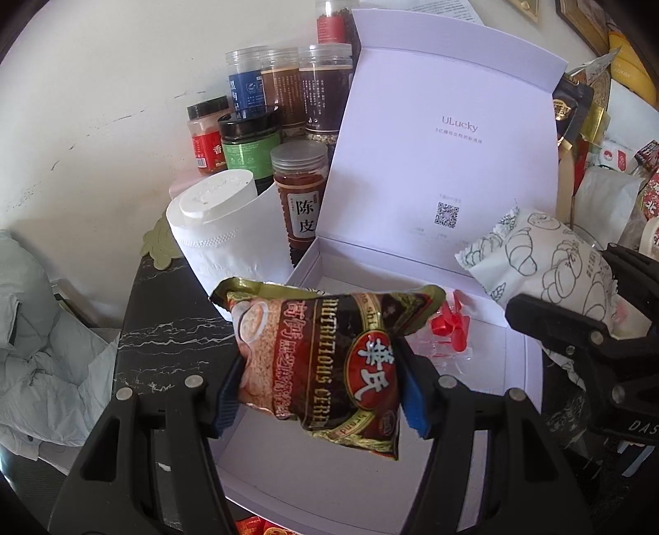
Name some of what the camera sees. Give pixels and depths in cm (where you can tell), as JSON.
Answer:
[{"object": "brown cereal packet", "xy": [325, 353], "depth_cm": 8.0}, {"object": "white paper roll", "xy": [222, 230], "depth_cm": 15.5}, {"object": "box lid", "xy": [445, 161], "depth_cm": 19.0}, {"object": "open white box", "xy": [329, 485]}, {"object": "red-and-clear wrapper", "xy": [448, 329]}, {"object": "grey jacket", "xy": [37, 337]}]

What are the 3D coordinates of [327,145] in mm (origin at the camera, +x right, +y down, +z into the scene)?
(6, -132, 261)

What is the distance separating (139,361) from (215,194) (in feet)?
0.657

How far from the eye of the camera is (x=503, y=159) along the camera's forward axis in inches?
6.70

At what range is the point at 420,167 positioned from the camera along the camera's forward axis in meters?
0.198

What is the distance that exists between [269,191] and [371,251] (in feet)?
0.339

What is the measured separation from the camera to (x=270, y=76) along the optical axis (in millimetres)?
233

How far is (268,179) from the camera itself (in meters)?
0.266

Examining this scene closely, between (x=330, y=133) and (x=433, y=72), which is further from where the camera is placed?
(x=330, y=133)

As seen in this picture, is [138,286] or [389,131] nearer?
[389,131]

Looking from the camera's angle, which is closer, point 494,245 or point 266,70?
point 494,245

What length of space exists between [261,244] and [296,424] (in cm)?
14.4

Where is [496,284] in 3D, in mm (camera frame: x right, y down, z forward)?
(78, 9, 93)

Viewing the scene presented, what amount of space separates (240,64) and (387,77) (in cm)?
18.6

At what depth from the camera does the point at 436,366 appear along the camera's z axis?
0.192 meters

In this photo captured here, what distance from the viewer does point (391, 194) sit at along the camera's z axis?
20.9 centimetres

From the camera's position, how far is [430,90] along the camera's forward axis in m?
0.186

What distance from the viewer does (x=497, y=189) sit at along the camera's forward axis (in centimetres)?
17.6
